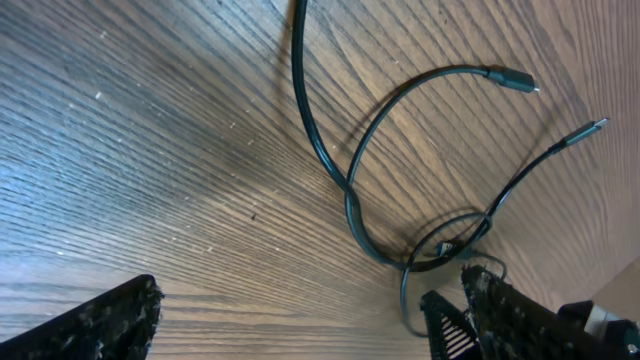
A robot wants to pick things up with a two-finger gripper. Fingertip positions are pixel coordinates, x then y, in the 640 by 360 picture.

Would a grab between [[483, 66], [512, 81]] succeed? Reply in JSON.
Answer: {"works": false, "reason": "too_narrow"}

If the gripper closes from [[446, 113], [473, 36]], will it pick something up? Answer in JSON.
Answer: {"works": false, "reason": "slips"}

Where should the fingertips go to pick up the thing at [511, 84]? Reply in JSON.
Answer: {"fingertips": [[484, 111], [532, 39]]}

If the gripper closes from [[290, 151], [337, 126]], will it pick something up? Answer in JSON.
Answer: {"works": true}

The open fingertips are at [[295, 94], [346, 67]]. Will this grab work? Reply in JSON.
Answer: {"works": false, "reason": "slips"}

